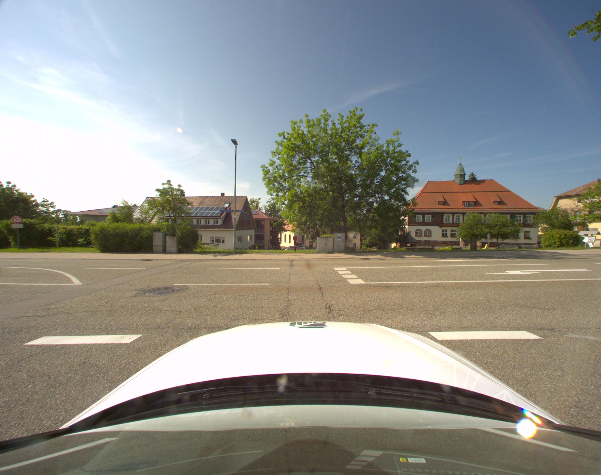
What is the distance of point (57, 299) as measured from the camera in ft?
17.8

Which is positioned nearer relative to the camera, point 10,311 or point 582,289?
point 10,311

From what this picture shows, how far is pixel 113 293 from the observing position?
5.92 metres

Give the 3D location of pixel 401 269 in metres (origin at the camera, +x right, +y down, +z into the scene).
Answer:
(4.06, 1.38, 9.42)

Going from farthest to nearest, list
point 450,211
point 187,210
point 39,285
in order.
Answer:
point 450,211 > point 187,210 > point 39,285

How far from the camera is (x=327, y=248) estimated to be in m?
16.3

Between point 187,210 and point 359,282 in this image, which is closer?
point 359,282

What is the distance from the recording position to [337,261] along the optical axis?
11953 millimetres

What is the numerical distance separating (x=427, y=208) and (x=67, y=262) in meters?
62.1

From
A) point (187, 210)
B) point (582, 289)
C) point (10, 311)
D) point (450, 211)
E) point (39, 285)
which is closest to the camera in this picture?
point (10, 311)

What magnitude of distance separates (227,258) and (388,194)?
1134cm

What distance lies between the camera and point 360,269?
945cm

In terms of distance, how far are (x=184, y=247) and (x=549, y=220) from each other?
6432 cm

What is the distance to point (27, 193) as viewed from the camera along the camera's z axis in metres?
30.8

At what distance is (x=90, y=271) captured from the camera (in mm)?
9553

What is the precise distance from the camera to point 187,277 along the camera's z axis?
797 cm

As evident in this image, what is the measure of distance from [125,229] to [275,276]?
14.8 m

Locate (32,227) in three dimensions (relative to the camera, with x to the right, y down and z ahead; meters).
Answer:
(-26.54, -0.83, 21.89)

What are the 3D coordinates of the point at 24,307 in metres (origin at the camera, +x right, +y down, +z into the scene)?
(-6.07, 1.53, 4.87)

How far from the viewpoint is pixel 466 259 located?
12920mm

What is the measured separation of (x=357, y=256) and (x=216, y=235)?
3146 cm

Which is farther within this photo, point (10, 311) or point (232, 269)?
point (232, 269)

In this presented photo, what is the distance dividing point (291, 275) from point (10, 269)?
12938 millimetres
